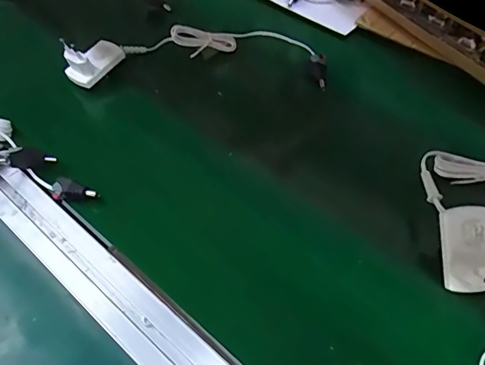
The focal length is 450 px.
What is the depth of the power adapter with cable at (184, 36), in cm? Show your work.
Endpoints: (64, 56), (324, 56)
Actual size ≈ 28.0 cm
Size in the image = 324 - 64 = 260 px
Distance from the camera = focal length * actual size / size in the image = 450 * 28.0 / 260 = 48.5 cm
